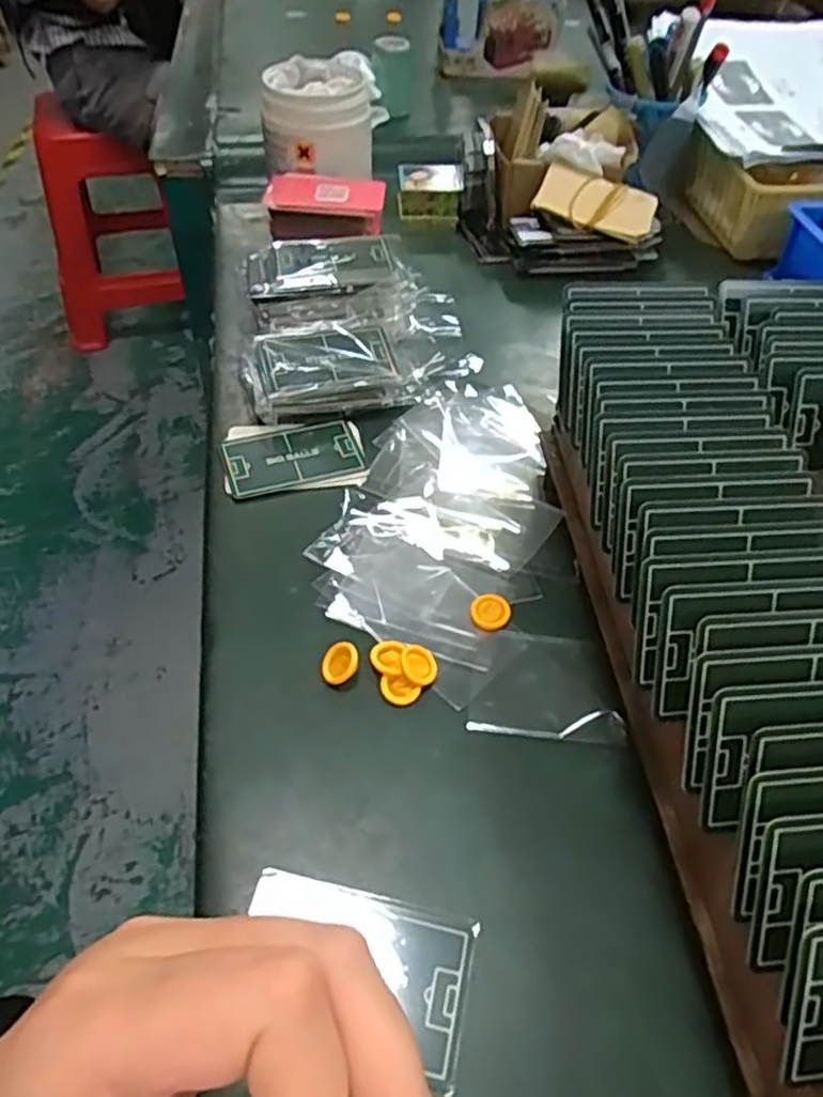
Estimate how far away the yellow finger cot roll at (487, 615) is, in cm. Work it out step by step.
Opposite edges: (469, 613), (511, 613)
Real size ~ 2.2 cm
Size in pixels = 511 - 469 = 42 px
Focal length ~ 740 px
Depth = focal length * real size / size in pixels = 740 * 2.2 / 42 = 38.8 cm
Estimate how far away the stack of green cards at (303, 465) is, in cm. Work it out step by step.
Opposite edges: (222, 464), (363, 446)
Real size ~ 8.9 cm
Size in pixels = sqrt((363 - 222)**2 + (464 - 446)**2) = 142 px
Depth = focal length * real size / size in pixels = 740 * 8.9 / 142 = 46.4 cm
